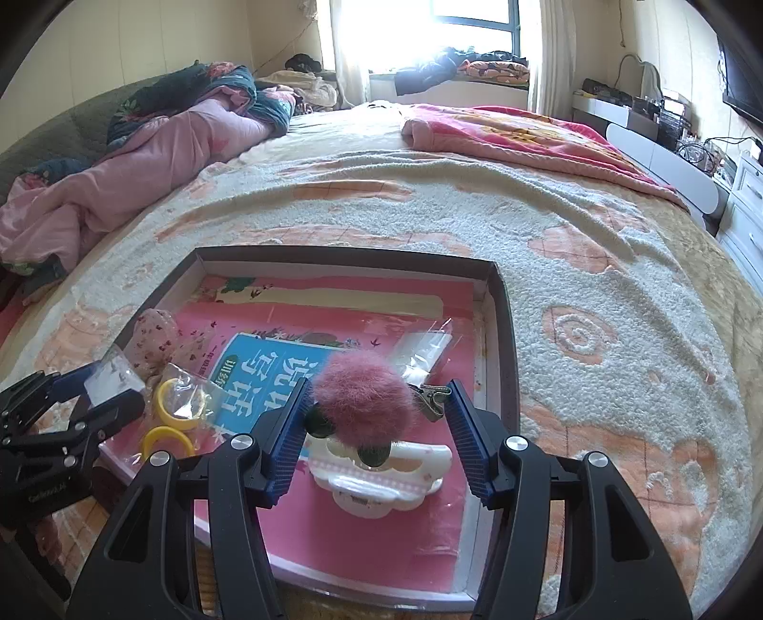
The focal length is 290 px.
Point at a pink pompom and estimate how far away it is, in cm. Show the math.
Location: (369, 405)
Endpoints: (327, 418), (400, 377)
Apparent size = sqrt((400 - 327)^2 + (418 - 377)^2) = 84 px
Physical size: about 2.7 cm
Distance = focal length * physical size / apparent size = 290 * 2.7 / 84 = 9.3 cm
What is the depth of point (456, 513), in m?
0.12
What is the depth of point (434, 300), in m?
0.24
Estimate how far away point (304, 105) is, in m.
1.53
